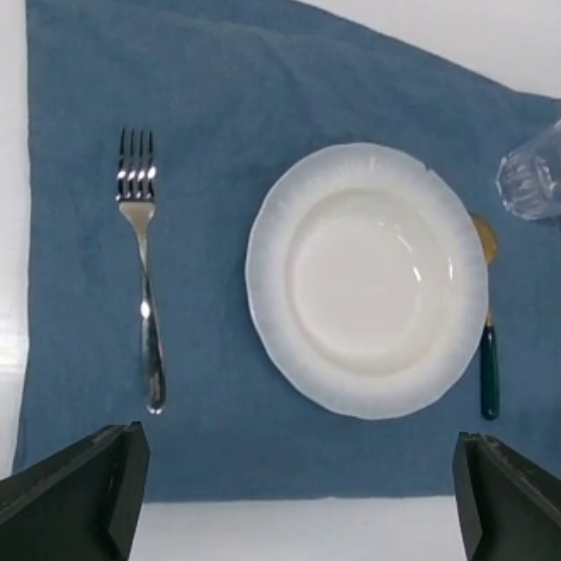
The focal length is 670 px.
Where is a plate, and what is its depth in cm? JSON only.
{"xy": [368, 279], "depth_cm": 53.5}
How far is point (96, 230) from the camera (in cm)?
44.8
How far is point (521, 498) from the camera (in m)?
0.108
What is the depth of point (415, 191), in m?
0.528
